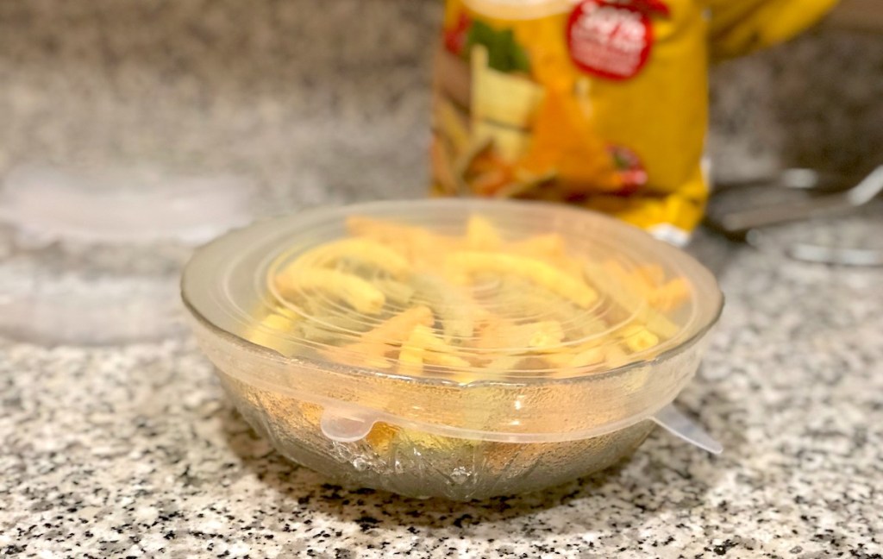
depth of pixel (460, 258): 61.6 cm
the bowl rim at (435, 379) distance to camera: 50.4 cm
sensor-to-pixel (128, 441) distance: 60.9 cm
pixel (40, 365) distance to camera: 67.5 cm
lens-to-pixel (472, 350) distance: 53.6 cm
